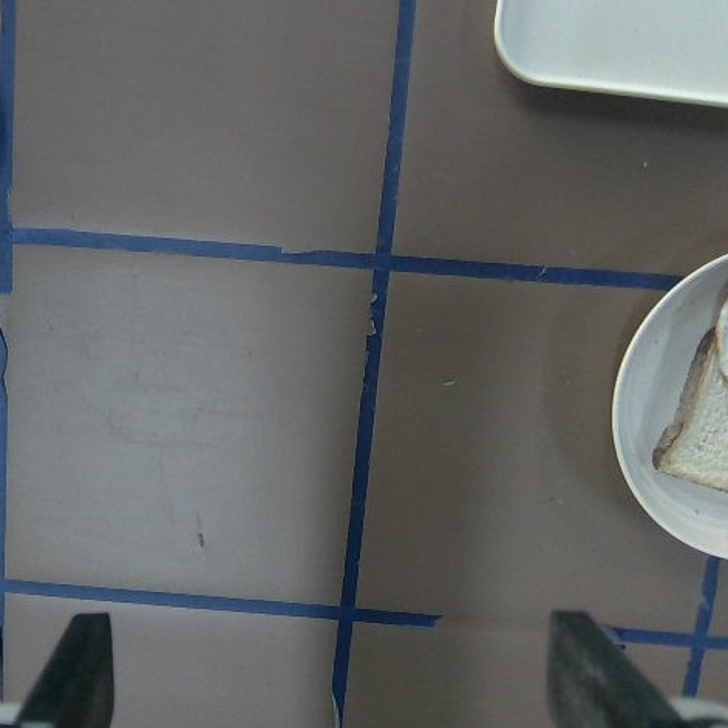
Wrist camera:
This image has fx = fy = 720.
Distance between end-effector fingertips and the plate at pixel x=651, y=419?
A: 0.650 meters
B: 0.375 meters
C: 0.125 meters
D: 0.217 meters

B

